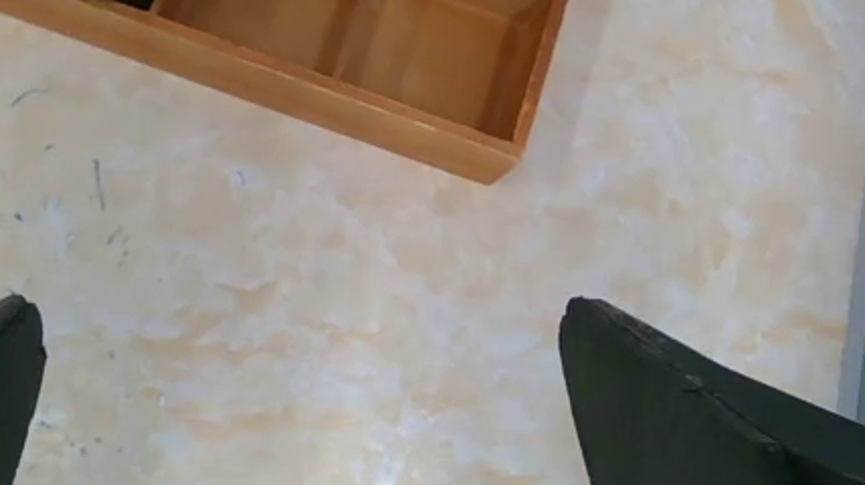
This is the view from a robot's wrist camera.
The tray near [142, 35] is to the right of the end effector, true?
no
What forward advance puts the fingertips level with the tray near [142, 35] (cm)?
The tray near [142, 35]: 22.4 cm.
